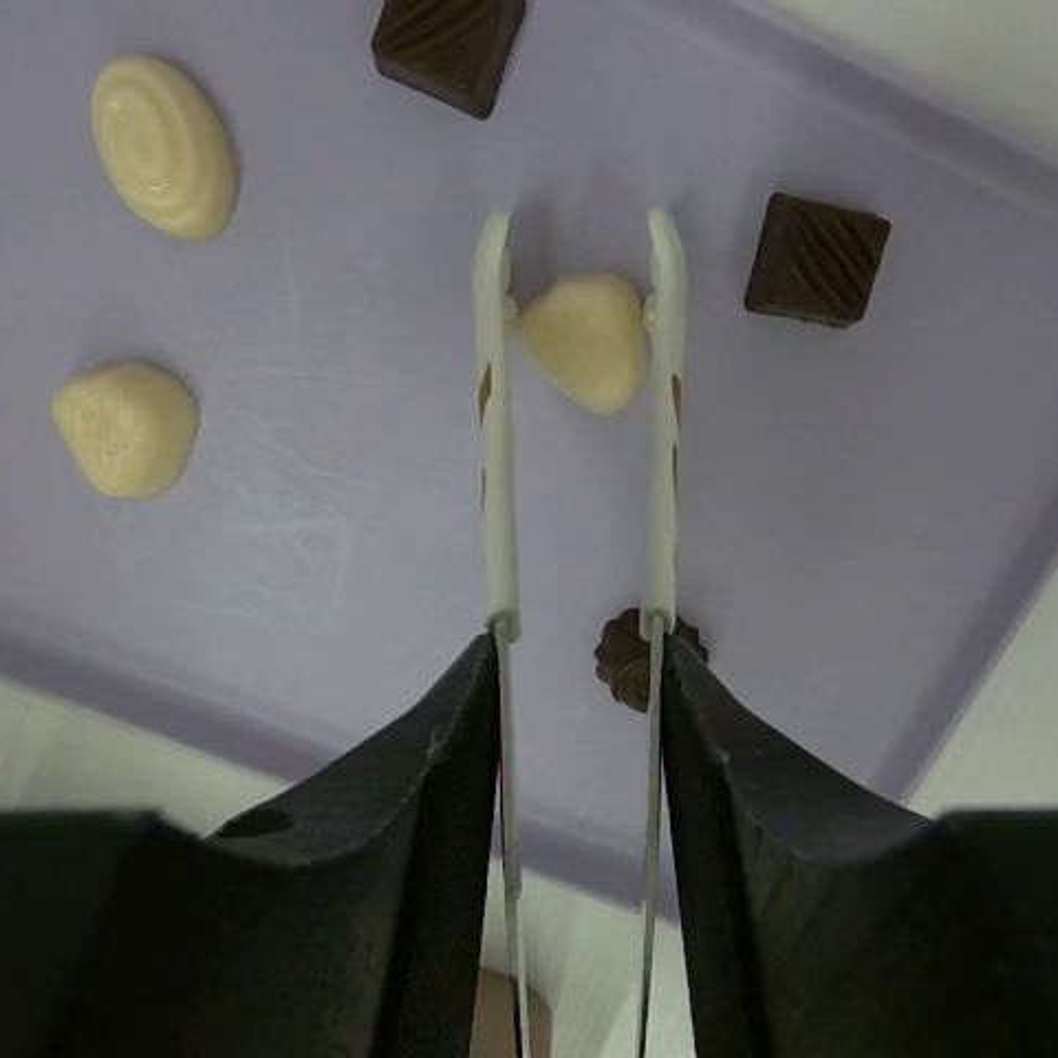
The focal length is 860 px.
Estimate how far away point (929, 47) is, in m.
0.191
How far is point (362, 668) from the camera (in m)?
0.237
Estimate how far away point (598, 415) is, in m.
0.216
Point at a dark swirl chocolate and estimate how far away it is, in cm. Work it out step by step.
Location: (821, 252)
Edge pixels: (758, 249), (874, 278)
Size in the image = √((874 − 758)² + (278 − 249)²) = 120 px
Real size ≈ 2.6 cm
Distance from the camera = focal length × real size ÷ size in the image = 860 × 2.6 ÷ 120 = 18.6 cm
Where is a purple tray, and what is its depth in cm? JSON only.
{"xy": [889, 474], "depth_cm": 22.1}
